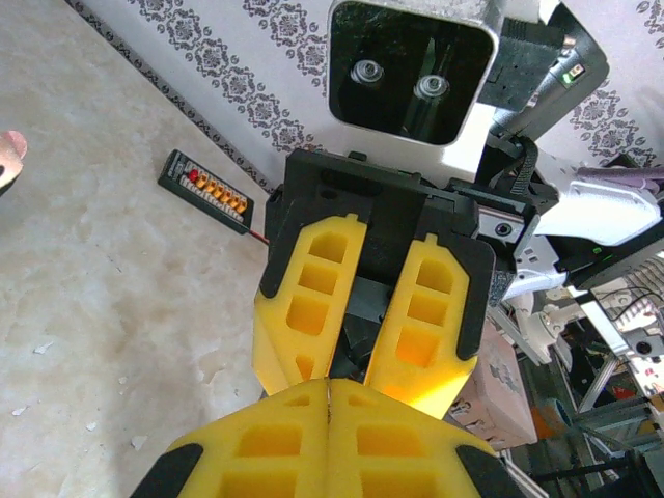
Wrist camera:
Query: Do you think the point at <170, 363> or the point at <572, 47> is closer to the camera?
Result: point at <572, 47>
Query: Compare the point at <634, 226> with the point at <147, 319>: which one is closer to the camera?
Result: point at <634, 226>
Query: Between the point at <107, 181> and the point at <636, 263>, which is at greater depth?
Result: point at <107, 181>
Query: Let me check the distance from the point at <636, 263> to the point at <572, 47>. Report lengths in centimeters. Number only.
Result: 31
